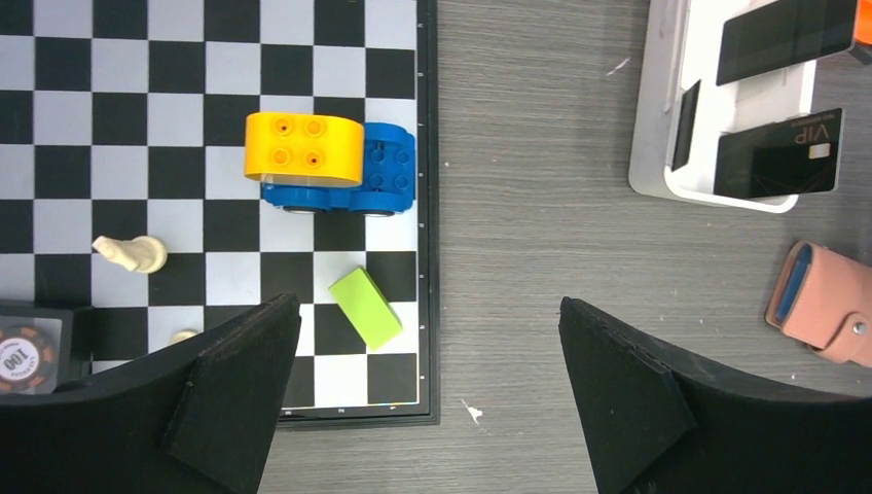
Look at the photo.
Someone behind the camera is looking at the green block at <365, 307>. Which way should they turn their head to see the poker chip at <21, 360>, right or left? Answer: left
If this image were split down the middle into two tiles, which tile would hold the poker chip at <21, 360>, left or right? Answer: left
